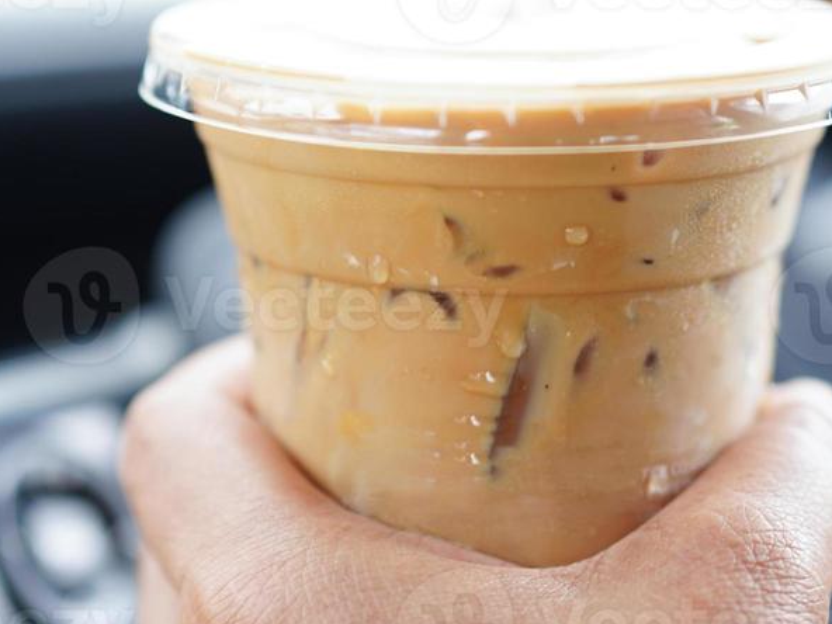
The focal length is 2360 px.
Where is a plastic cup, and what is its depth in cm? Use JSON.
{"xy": [509, 234], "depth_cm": 33.6}
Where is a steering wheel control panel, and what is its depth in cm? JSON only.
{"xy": [16, 555], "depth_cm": 40.4}
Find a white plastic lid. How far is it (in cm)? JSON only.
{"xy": [509, 65], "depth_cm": 32.6}
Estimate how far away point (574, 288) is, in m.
0.340
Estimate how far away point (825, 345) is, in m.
0.520
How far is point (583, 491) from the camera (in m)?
0.352
